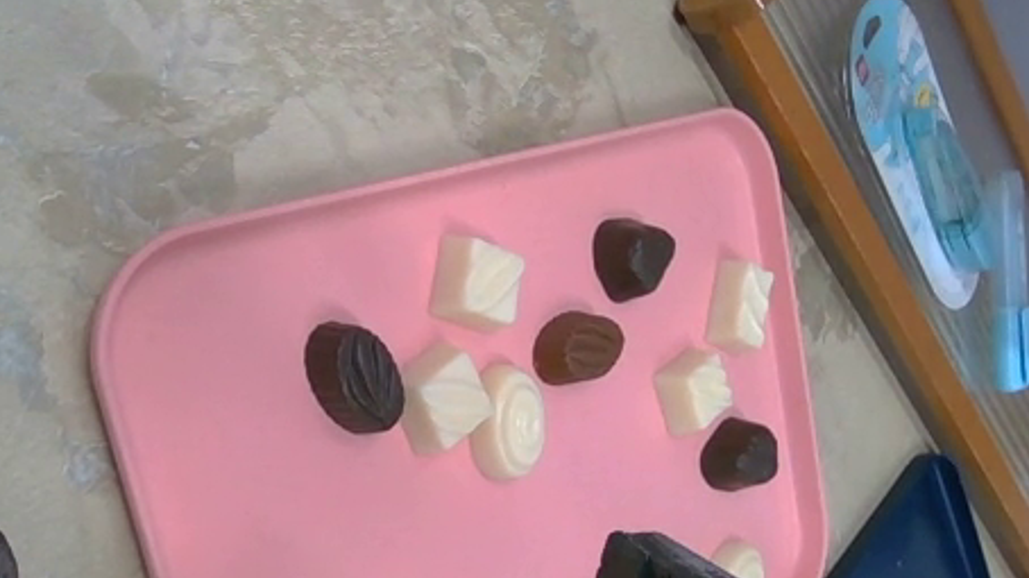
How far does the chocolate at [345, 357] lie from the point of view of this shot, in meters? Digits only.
0.281

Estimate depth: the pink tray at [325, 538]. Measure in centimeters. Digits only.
29.1

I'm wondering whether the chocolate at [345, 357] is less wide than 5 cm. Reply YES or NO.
YES

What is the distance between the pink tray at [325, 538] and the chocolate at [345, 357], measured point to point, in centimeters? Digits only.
5.5

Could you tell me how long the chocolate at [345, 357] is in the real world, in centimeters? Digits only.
3.6

